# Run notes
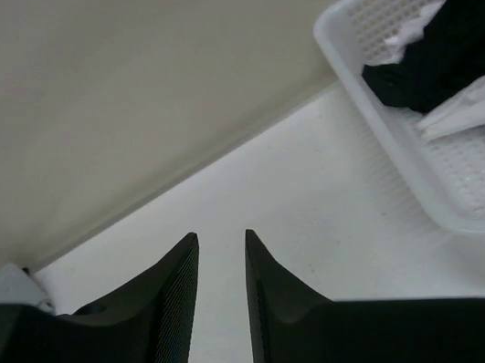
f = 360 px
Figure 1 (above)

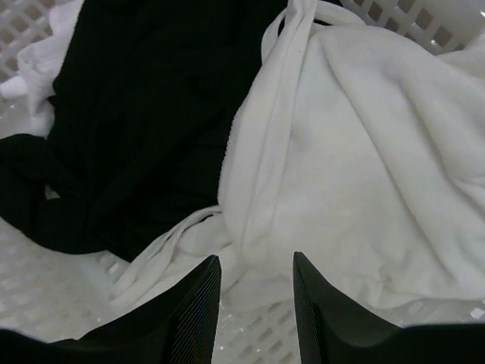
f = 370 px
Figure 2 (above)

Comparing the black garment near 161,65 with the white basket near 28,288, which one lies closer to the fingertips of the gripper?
black garment
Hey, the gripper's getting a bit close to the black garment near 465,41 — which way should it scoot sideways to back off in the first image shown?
left
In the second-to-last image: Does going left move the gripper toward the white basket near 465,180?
no
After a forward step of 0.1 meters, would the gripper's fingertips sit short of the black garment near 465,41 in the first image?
yes
